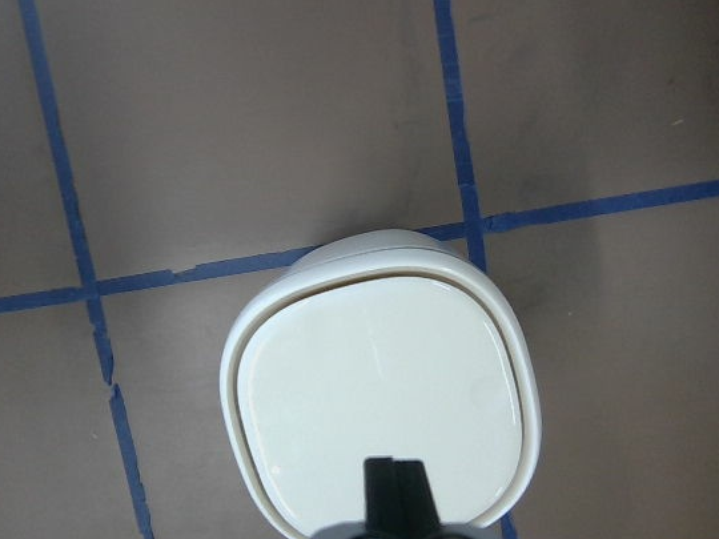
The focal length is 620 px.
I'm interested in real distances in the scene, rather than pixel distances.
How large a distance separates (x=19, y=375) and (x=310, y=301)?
26.4 cm

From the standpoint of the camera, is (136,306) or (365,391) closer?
(365,391)

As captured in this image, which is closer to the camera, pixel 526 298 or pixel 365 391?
pixel 365 391

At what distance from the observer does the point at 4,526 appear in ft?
1.392

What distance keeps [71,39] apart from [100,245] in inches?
4.85

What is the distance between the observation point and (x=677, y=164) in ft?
1.191

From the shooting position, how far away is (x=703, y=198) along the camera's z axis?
0.367 m

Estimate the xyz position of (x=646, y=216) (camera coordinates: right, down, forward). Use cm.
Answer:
(17.1, -3.2, 36.9)

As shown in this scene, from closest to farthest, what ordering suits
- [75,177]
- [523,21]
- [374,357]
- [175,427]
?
[374,357] < [523,21] < [75,177] < [175,427]

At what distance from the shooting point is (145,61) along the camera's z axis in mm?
361

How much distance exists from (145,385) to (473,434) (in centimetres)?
23.6

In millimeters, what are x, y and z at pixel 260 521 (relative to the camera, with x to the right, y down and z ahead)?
(-68, 171, 418)

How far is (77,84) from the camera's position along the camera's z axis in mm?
365

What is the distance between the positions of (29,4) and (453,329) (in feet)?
1.021

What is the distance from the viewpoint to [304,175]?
0.371 m

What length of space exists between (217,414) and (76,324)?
10.8 centimetres

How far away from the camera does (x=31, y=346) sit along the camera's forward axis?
15.61 inches

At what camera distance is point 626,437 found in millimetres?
397

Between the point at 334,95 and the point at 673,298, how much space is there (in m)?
0.240

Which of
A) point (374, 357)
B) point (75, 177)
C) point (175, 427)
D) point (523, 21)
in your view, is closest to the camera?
point (374, 357)

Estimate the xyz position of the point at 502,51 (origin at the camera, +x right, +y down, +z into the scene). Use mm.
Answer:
(82, -125, 354)

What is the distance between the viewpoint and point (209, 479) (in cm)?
41.3

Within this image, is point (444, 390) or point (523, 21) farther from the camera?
point (523, 21)
